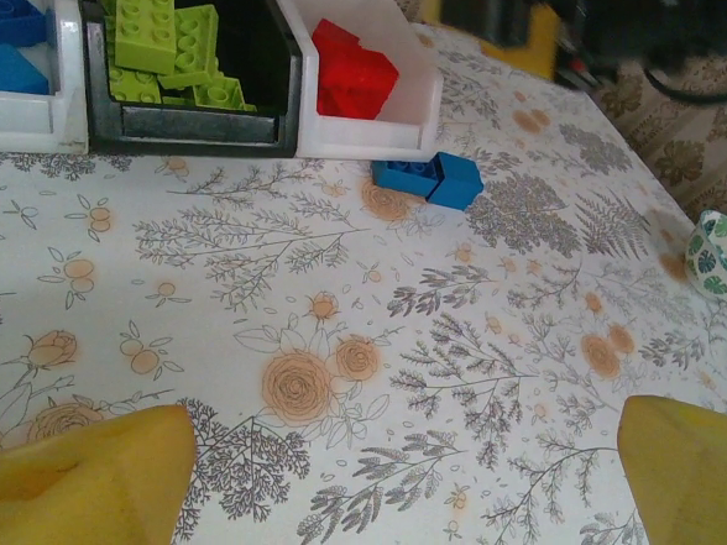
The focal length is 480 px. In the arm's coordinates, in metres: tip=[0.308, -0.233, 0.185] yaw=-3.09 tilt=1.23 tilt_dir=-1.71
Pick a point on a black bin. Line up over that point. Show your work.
Black bin: pixel (183, 125)
Spot straight below the gripper: below the image
Offset right in the image ≈ -0.082 m
Offset up in the image ≈ 0.207 m
Image right, in the arm's axes = (cos(yaw), sin(yaw)) = (cos(-3.09), sin(-3.09)) = (-0.999, -0.052)
Image up, in the arm's axes = (-sin(yaw), cos(yaw)) = (0.052, -0.999)
Move = offset right × image right + offset up × image up = -0.082 × (-0.999, -0.052) + 0.207 × (0.052, -0.999) = (0.093, -0.203) m
Goal = tip + move = (0.308, -0.233) + (0.093, -0.203) = (0.401, -0.436) m
Distance to move = √(0.093² + (-0.203)²) = 0.223 m
Lined up before moving (within 0.02 m)? 0.223 ≥ 0.02, so no
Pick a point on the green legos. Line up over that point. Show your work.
Green legos: pixel (163, 32)
Spot straight below the gripper: below the image
Offset right in the image ≈ -0.110 m
Offset up in the image ≈ 0.251 m
Image right, in the arm's axes = (cos(yaw), sin(yaw)) = (cos(-3.09), sin(-3.09)) = (-0.999, -0.052)
Image up, in the arm's axes = (-sin(yaw), cos(yaw)) = (0.052, -0.999)
Move = offset right × image right + offset up × image up = -0.110 × (-0.999, -0.052) + 0.251 × (0.052, -0.999) = (0.123, -0.245) m
Goal = tip + move = (0.308, -0.233) + (0.123, -0.245) = (0.431, -0.478) m
Distance to move = √(0.123² + (-0.245)²) = 0.274 m
Lined up before moving (within 0.02 m)? 0.274 ≥ 0.02, so no
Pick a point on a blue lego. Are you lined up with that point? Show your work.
Blue lego: pixel (429, 177)
Spot straight below the gripper: below the image
Offset right in the image ≈ 0.096 m
Offset up in the image ≈ 0.268 m
Image right, in the arm's axes = (cos(yaw), sin(yaw)) = (cos(-3.09), sin(-3.09)) = (-0.999, -0.052)
Image up, in the arm's axes = (-sin(yaw), cos(yaw)) = (0.052, -0.999)
Move = offset right × image right + offset up × image up = 0.096 × (-0.999, -0.052) + 0.268 × (0.052, -0.999) = (-0.082, -0.273) m
Goal = tip + move = (0.308, -0.233) + (-0.082, -0.273) = (0.226, -0.506) m
Distance to move = √((-0.082)² + (-0.273)²) = 0.285 m
Lined up (within 0.02 m)? 0.285 ≥ 0.02, so no
